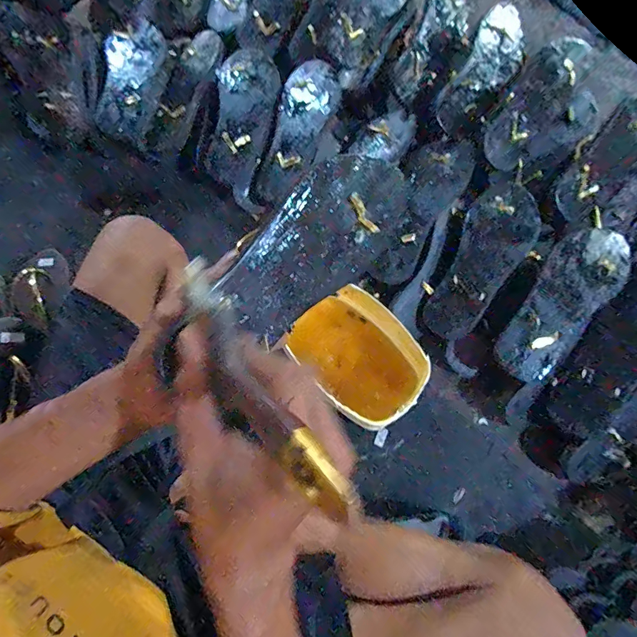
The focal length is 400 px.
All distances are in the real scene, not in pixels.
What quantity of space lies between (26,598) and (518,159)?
698mm

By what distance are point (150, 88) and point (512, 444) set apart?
0.764 meters

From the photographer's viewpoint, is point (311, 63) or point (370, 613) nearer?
point (370, 613)

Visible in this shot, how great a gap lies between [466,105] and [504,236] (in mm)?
208

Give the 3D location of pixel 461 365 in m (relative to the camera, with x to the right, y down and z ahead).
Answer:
(0.200, 0.065, 0.554)

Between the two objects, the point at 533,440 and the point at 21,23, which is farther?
the point at 21,23

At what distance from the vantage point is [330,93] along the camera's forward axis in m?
0.615

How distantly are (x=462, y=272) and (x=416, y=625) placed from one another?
1.337 feet

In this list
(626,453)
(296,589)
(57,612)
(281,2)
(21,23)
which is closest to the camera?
(57,612)

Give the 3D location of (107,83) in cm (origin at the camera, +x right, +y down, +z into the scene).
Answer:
(-32.9, -36.6, 62.0)

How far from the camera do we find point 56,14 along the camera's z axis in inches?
30.39

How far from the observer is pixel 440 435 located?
0.544 metres

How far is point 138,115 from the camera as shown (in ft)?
2.057

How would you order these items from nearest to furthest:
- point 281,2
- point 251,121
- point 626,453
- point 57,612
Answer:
point 57,612, point 626,453, point 251,121, point 281,2

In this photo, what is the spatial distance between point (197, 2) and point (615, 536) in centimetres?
99.2

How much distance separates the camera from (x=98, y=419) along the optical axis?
0.289 meters

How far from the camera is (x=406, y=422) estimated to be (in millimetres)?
544

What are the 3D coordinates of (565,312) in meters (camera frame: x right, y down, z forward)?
(0.313, -0.008, 0.503)

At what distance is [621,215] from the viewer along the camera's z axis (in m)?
0.555

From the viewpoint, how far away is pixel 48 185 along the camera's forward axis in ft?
2.218

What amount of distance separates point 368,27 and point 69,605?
2.553 ft

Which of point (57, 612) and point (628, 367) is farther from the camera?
point (628, 367)

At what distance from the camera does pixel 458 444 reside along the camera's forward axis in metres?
0.541
